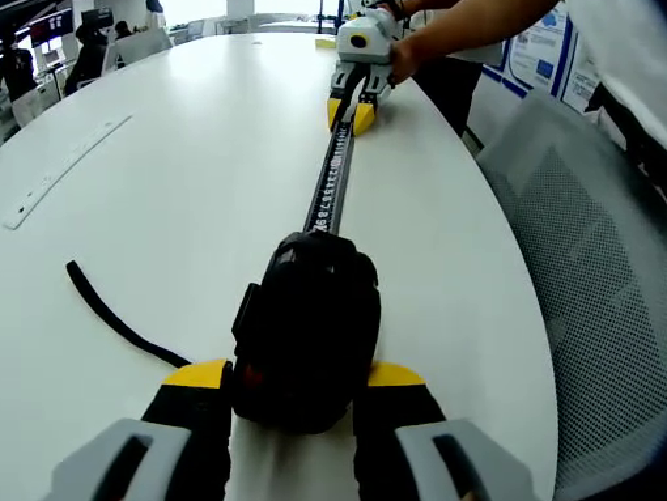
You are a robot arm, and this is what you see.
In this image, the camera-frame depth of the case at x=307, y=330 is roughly eight centimetres.
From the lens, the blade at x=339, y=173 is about twenty-six centimetres away.
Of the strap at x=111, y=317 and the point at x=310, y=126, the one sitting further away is the point at x=310, y=126.
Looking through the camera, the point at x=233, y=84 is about forty-seven centimetres away.
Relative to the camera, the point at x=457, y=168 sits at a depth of thirty-three centimetres.
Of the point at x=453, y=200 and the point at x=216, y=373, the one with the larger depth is the point at x=453, y=200.
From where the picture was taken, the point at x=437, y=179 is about thirty centimetres away.
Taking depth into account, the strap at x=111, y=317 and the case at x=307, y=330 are sixteen centimetres apart.
